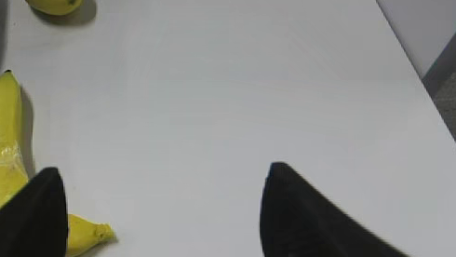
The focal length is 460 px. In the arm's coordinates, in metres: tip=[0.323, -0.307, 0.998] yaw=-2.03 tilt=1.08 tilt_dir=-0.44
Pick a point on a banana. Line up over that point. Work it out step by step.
Banana: at (3, 147)
Spot straight below the gripper: below the picture
Error right in the picture ≈ -0.128 m
Error up in the picture ≈ 0.141 m
Picture right, in the arm's axes = (cos(yaw), sin(yaw)) = (cos(-2.03), sin(-2.03)) = (-0.443, -0.896)
Picture up, in the arm's axes = (-sin(yaw), cos(yaw)) = (0.896, -0.443)
Move = error right * picture right + error up * picture up = -0.128 * (-0.443, -0.896) + 0.141 * (0.896, -0.443) = (0.183, 0.052) m
Target = tip + move = (0.323, -0.307) + (0.183, 0.052) = (0.506, -0.255) m
Length of the move = sqrt(0.183^2 + 0.052^2) = 0.190 m
Lined up before the move (within 0.02 m)? 0.190 >= 0.02, so no
